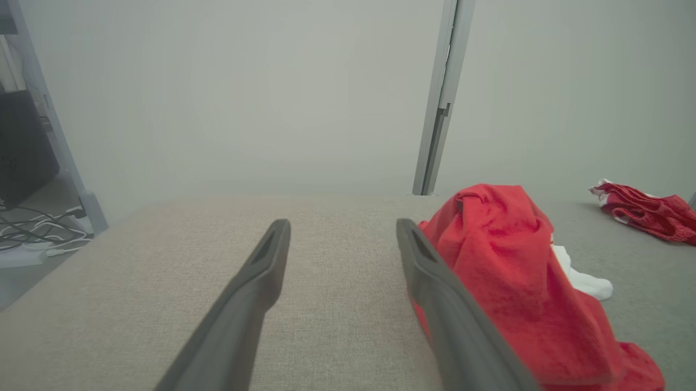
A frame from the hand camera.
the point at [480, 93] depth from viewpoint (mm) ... 681
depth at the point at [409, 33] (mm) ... 608
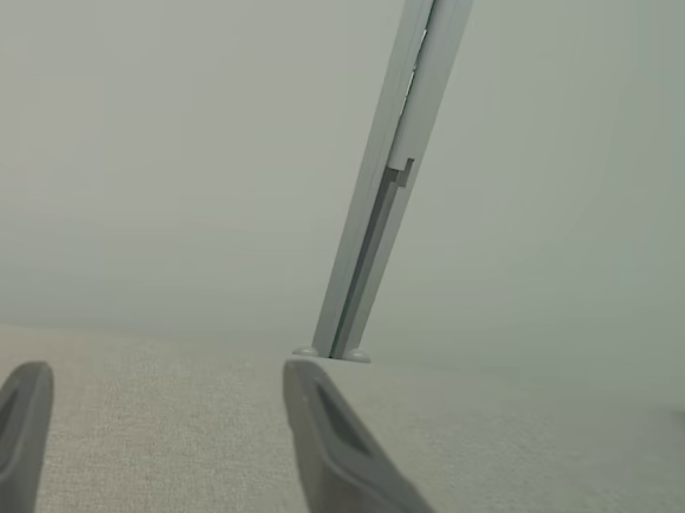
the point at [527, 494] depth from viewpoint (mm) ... 360
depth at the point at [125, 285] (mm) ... 698
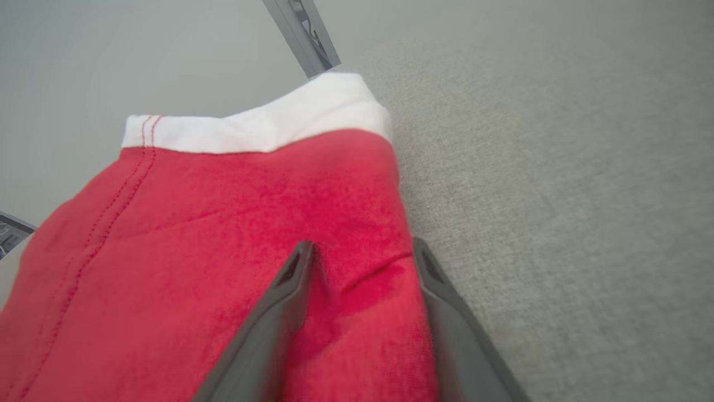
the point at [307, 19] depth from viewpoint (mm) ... 452
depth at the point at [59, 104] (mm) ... 526
